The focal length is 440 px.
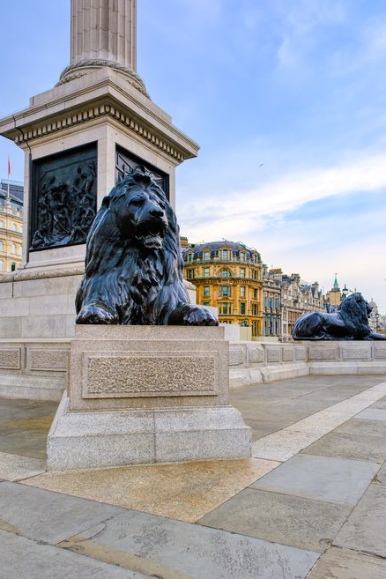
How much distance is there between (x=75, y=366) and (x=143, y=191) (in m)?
1.95

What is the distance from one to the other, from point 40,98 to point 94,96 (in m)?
2.43

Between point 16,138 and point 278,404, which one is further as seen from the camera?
point 16,138

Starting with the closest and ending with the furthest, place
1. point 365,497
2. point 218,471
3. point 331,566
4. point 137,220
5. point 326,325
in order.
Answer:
point 331,566
point 365,497
point 218,471
point 137,220
point 326,325

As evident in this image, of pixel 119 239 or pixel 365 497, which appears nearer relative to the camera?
pixel 365 497

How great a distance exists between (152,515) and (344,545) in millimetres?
1053

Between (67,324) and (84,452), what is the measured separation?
6311mm

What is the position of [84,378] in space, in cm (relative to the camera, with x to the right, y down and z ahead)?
(-93, 76, 375)

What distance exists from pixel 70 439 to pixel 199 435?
1.09 metres

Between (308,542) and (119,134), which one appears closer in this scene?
(308,542)

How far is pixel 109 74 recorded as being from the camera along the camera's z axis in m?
10.9

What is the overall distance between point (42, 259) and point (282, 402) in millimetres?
7328

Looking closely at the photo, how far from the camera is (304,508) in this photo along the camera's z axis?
265 cm

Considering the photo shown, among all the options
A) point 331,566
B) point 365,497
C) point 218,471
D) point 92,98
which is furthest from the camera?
point 92,98

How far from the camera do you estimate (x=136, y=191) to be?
4625mm

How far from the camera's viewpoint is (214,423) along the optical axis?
12.9 ft

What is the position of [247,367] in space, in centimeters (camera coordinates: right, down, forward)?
(133, 193, 1086)

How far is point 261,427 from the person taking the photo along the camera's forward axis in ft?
17.1

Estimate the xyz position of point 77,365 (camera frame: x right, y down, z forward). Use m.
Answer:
(-0.97, 0.64, 3.73)

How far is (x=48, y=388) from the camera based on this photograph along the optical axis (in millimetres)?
7612

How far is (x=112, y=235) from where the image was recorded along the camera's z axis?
4.84 m

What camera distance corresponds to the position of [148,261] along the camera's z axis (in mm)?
4774

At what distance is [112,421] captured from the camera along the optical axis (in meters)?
3.73
